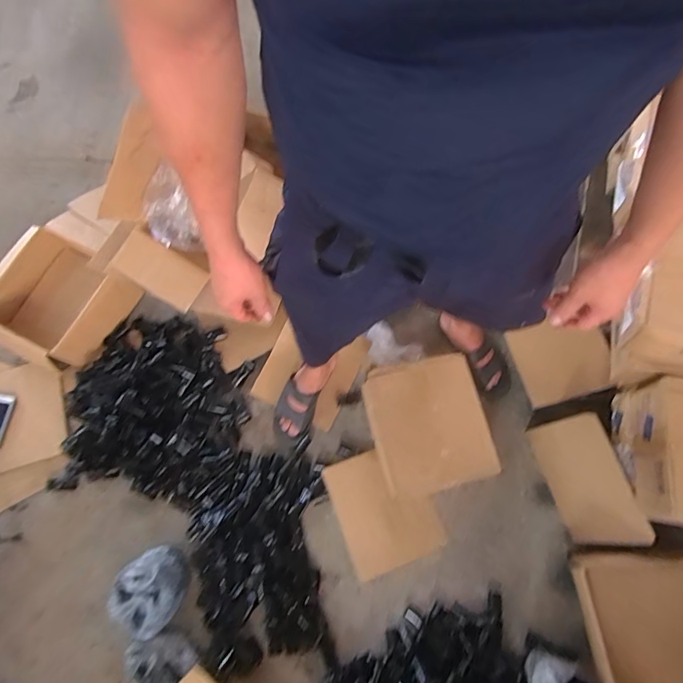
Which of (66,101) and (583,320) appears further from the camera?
(66,101)

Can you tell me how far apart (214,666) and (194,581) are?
0.694 ft

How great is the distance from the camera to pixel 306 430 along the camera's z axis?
1.283 m

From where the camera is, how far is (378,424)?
1.172m

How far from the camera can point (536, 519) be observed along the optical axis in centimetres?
122.4

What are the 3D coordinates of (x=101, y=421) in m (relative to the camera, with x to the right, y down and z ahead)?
(-0.678, 0.225, 1.268)

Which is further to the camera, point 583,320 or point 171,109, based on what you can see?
point 583,320

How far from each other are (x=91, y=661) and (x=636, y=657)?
1390 mm

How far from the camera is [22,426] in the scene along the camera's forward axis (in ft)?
4.392

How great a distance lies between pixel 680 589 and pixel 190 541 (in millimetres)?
1244

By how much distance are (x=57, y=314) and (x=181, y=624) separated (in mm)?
1022

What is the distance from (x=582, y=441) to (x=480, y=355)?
0.335 metres

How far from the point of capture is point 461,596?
1.178 meters

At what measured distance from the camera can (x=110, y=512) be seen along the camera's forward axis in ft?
4.254

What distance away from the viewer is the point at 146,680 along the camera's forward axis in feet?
3.838

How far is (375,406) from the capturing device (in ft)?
3.891

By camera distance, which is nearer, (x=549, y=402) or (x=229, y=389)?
(x=549, y=402)

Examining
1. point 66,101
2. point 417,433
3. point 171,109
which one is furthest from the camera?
point 66,101

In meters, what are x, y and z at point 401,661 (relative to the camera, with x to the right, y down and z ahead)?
(0.149, 0.797, 1.118)

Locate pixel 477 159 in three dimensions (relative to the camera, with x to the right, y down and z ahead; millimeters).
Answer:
(93, -124, 308)

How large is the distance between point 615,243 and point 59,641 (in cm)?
162.6

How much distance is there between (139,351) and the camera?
1321mm

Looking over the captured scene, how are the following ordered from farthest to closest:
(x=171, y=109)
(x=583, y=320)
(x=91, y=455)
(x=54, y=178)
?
1. (x=54, y=178)
2. (x=91, y=455)
3. (x=583, y=320)
4. (x=171, y=109)
